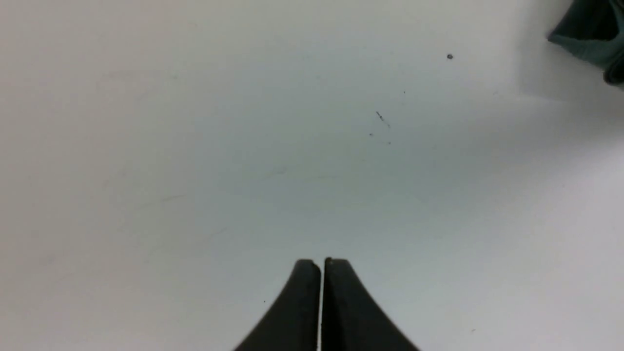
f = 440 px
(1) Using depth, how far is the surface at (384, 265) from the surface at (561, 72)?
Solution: 18.8 cm.
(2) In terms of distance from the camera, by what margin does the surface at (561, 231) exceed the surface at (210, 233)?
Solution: 7.2 cm.
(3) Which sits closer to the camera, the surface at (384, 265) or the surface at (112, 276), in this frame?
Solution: The surface at (112, 276).
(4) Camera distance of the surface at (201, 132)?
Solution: 25.6 cm.
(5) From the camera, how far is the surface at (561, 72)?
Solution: 31.8 cm.
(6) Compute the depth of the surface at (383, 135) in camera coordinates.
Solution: 28.8 cm.
